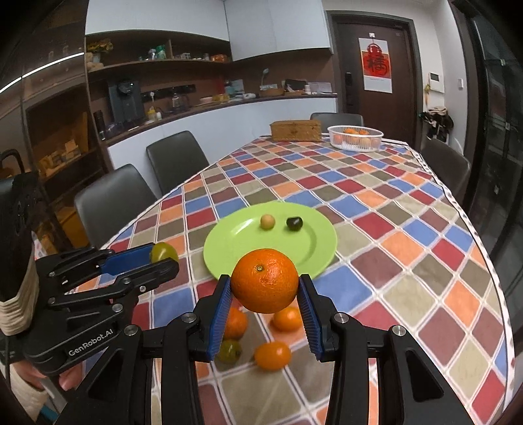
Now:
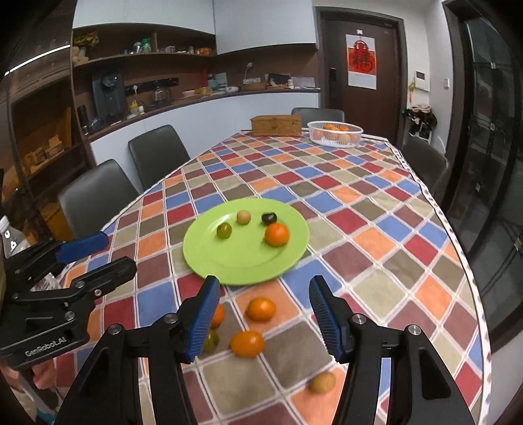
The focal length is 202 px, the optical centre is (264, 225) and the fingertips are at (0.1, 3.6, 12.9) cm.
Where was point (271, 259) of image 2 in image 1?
[298, 264]
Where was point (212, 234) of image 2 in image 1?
[235, 239]
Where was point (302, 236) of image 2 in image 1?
[330, 241]
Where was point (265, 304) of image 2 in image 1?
[293, 313]
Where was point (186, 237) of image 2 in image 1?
[207, 242]
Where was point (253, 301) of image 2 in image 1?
[279, 310]
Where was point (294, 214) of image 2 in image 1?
[320, 218]
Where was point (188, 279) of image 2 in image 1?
[208, 285]
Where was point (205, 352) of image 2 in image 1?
[225, 363]
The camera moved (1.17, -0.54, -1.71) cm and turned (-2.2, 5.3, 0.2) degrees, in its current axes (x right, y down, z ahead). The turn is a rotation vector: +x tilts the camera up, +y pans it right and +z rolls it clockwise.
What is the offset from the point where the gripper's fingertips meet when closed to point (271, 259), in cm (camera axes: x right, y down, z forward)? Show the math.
Same point in image 1: (298, 264)
Lens distortion: small
Without the rotation = (298, 264) rotated by (2.2, -5.3, -0.2) degrees = (279, 256)
Shift in x = 279 - 271 = 8 px, too small to triangulate
Estimated depth ≈ 31.3 cm
Right of the camera = (x - centre x) × depth / focal length = (271 - 264) × 31.3 / 202 = 1.1 cm
Down from the camera = (y - centre y) × depth / focal length = (259 - 225) × 31.3 / 202 = 5.3 cm
Offset = (right, down, depth) - fingertips = (1.1, 5.3, 31.3) - (0.1, 3.6, 12.9) = (1.0, 1.7, 18.4) cm
Would closing now pinch that exact spot? no
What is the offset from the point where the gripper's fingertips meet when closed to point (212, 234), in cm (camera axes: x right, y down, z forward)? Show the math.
Same point in image 1: (235, 239)
Lens distortion: small
Without the rotation = (235, 239) rotated by (2.2, -5.3, -0.2) degrees = (216, 232)
Shift in x = 216 - 212 = 4 px, too small to triangulate
Estimated depth ≈ 37.1 cm
Right of the camera ≈ -9.8 cm
Down from the camera ≈ 1.8 cm
Offset = (right, down, depth) - fingertips = (-9.8, 1.8, 37.1) - (0.1, 3.6, 12.9) = (-9.9, -1.8, 24.2) cm
Would closing now pinch that exact spot? no
